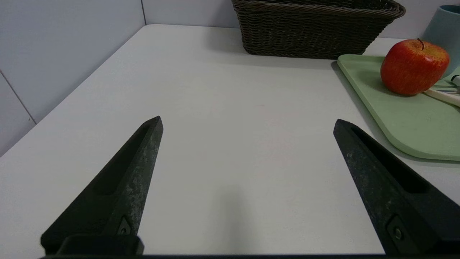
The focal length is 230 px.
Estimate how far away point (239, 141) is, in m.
0.264
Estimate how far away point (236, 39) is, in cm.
51.8
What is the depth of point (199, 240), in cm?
17.8
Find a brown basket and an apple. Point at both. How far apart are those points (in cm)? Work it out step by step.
Brown basket: pixel (315, 29), depth ≈ 40.3 cm
Apple: pixel (415, 61), depth ≈ 31.5 cm
Offset in the image plane ≈ 13.5 cm
Depth offset = 40.3 − 31.5 = 8.8 cm
Distance = √(offset in the image plane² + depth offset²) = √(13.5² + 8.8²) = 16.1 cm
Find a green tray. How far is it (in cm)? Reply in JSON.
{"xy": [417, 119], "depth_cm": 30.4}
